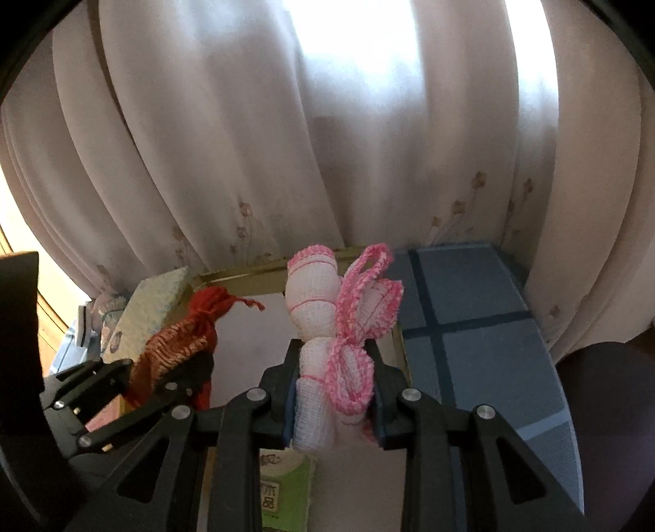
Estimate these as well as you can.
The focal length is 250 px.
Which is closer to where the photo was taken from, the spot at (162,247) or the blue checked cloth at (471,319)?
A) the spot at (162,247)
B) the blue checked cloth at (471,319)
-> B) the blue checked cloth at (471,319)
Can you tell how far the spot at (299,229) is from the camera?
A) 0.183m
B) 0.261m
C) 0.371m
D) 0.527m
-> B) 0.261m
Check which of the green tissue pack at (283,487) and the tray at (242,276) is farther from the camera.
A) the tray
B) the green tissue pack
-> A) the tray
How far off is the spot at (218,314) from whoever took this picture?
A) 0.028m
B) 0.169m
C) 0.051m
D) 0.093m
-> B) 0.169m
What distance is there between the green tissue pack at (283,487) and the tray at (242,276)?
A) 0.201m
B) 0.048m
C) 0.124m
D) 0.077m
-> A) 0.201m
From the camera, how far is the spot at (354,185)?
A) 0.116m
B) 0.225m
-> B) 0.225m
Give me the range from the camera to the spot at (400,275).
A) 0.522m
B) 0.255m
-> B) 0.255m
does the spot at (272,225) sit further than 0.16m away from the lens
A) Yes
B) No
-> A) Yes
